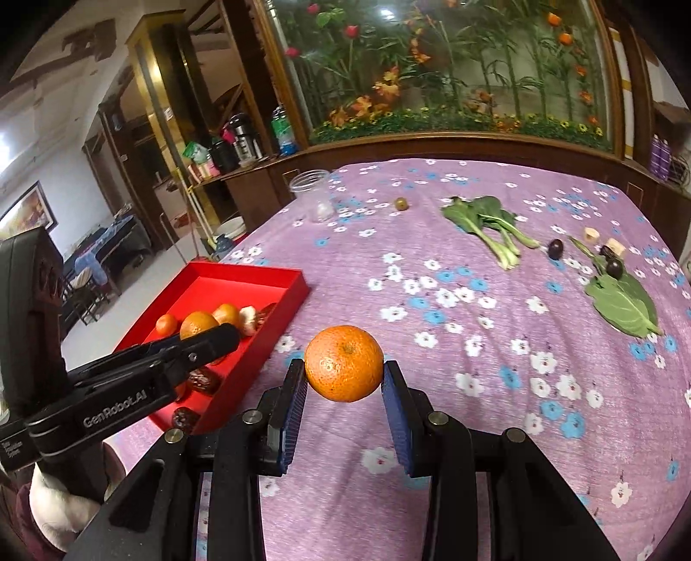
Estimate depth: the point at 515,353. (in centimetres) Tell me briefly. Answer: The range from the camera to the point at 515,353 is 19.8 cm.
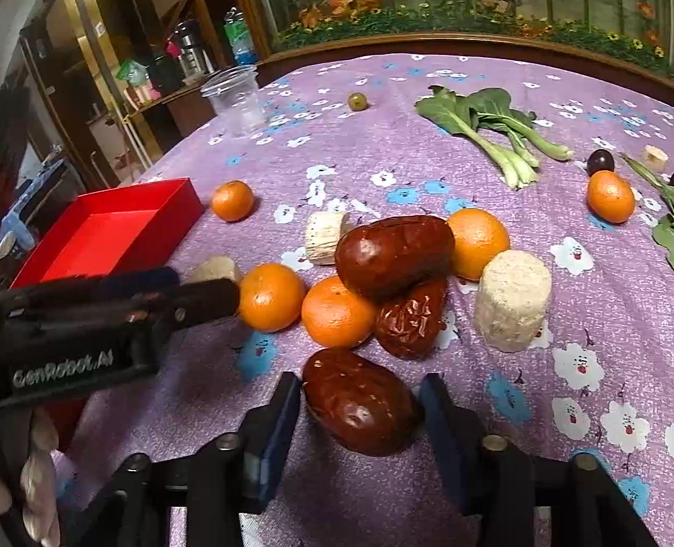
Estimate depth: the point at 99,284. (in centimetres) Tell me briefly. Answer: The range from the camera to the point at 99,284 is 13.8 cm.
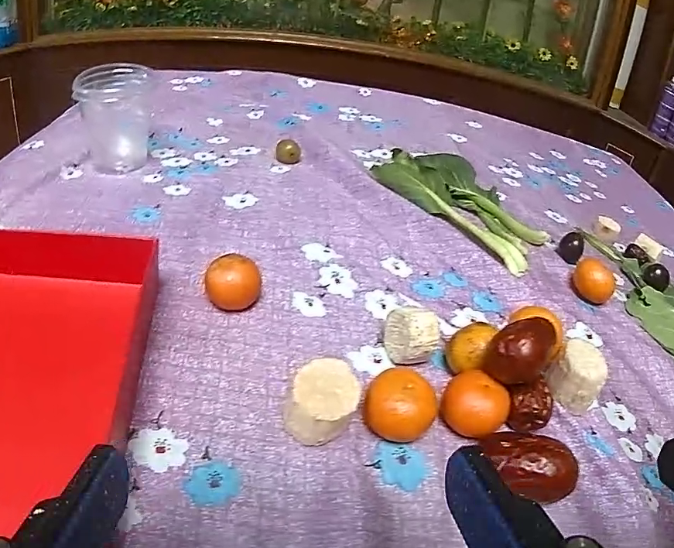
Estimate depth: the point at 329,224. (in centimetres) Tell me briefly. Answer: The range from the camera to the point at 329,224 is 35.7 cm.
